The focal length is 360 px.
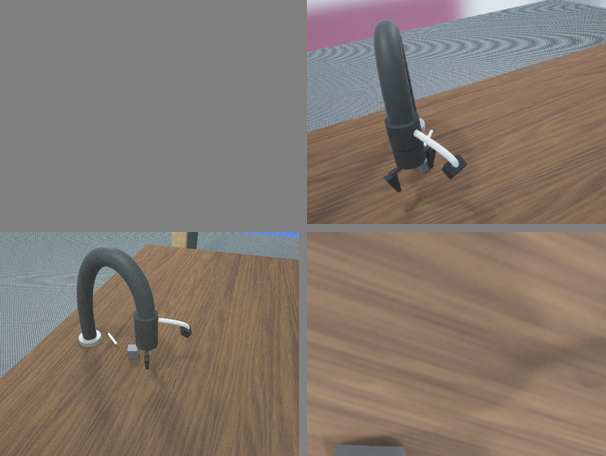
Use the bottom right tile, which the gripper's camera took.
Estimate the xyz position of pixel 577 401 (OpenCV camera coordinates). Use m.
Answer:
(0.058, 0.028, 0.179)

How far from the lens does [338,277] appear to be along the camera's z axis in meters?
0.142

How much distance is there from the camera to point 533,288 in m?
0.145

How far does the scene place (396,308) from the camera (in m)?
0.150

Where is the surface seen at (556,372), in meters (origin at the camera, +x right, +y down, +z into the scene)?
(0.045, 0.013, 0.168)

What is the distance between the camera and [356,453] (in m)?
0.190

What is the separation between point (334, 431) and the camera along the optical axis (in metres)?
0.191

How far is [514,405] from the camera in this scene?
0.590ft

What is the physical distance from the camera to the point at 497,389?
0.174 m

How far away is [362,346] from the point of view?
16.0 cm

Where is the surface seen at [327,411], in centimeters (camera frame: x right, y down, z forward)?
(-6.5, 3.4, 18.2)

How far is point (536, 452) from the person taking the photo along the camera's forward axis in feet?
0.654
